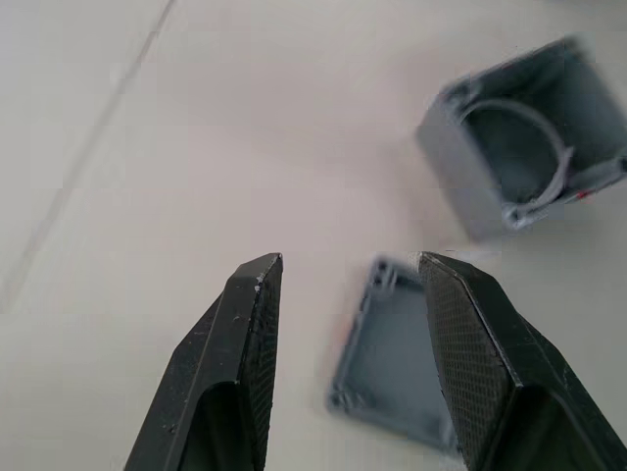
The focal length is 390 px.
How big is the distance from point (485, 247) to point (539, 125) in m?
0.070

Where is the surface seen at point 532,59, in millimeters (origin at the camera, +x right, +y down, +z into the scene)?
(103, -82, 179)

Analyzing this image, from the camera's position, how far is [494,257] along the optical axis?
207mm

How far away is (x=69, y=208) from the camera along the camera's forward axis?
205 millimetres

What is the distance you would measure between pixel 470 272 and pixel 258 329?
44 mm

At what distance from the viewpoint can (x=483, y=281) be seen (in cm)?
7.4

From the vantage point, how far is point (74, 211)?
0.205m

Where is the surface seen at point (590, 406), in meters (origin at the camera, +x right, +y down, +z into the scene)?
(0.040, 0.025, 0.055)

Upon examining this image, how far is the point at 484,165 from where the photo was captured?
0.569ft

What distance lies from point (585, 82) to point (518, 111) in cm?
3.2

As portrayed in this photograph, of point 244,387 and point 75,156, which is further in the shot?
point 75,156

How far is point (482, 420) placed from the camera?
64mm

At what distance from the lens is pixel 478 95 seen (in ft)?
0.622

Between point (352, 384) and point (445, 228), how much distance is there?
0.095 metres

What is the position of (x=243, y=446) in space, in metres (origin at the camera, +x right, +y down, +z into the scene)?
(-0.012, 0.035, 0.063)

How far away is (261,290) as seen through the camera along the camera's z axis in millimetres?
73

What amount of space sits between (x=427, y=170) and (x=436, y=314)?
14.1cm

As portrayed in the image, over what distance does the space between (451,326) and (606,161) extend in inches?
5.97

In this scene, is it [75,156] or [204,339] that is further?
[75,156]

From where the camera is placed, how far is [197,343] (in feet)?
0.217
